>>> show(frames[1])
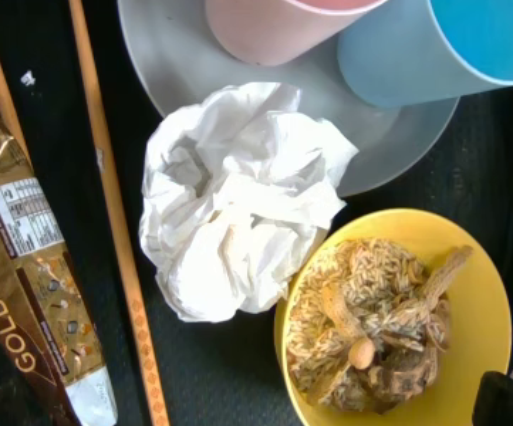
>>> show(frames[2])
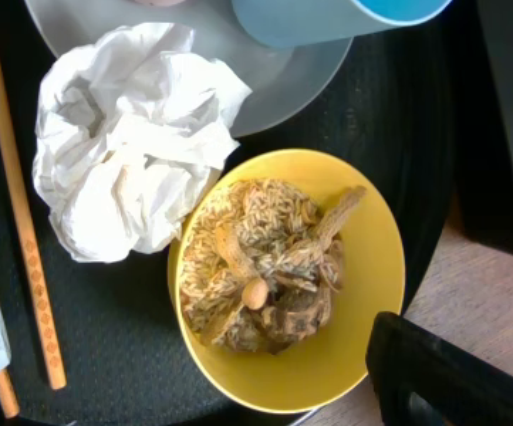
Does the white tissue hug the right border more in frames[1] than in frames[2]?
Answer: Yes.
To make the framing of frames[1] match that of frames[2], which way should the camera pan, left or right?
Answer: Right.
